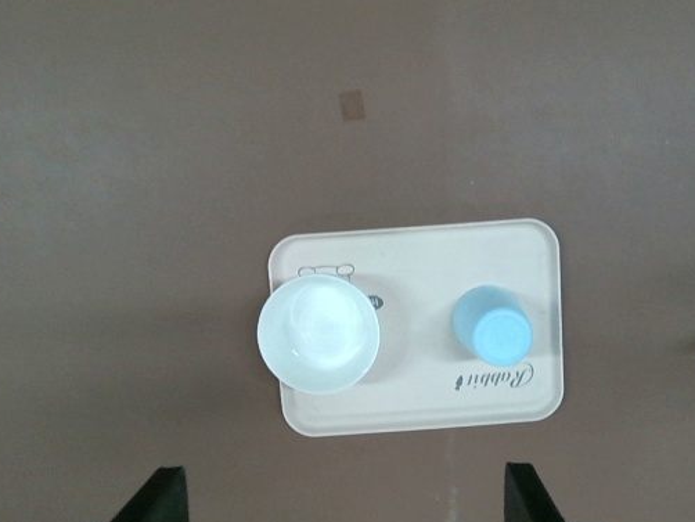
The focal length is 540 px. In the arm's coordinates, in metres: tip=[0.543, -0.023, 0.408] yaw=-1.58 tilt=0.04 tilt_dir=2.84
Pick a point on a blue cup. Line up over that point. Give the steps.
Blue cup: pixel (493, 328)
Going straight down, the gripper lands at: (377, 280)
Error right in the picture ≈ 0.102 m
Error up in the picture ≈ -0.030 m
Picture right, in the arm's axes = (cos(yaw), sin(yaw)) = (cos(-1.58), sin(-1.58)) = (-0.009, -1.000)
Picture up, in the arm's axes = (-sin(yaw), cos(yaw)) = (1.000, -0.009)
Move = error right · picture right + error up · picture up = 0.102 · (-0.009, -1.000) + (-0.030) · (1.000, -0.009) = (-0.031, -0.102) m
New position = tip + move = (0.543, -0.023) + (-0.031, -0.102) = (0.512, -0.125) m
Distance to move = √((-0.031)² + (-0.102)²) = 0.107 m
Lined up before the move (within 0.02 m)? 0.107 ≥ 0.02, so no
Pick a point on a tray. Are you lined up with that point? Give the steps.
Tray: pixel (425, 384)
Going straight down, the gripper lands at: (377, 280)
Error right in the picture ≈ 0.049 m
Error up in the picture ≈ -0.116 m
Picture right, in the arm's axes = (cos(yaw), sin(yaw)) = (cos(-1.58), sin(-1.58)) = (-0.009, -1.000)
Picture up, in the arm's axes = (-sin(yaw), cos(yaw)) = (1.000, -0.009)
Move = error right · picture right + error up · picture up = 0.049 · (-0.009, -1.000) + (-0.116) · (1.000, -0.009) = (-0.116, -0.048) m
New position = tip + move = (0.543, -0.023) + (-0.116, -0.048) = (0.427, -0.071) m
Distance to move = √((-0.116)² + (-0.048)²) = 0.126 m
Lined up (within 0.02 m)? 0.126 ≥ 0.02, so no
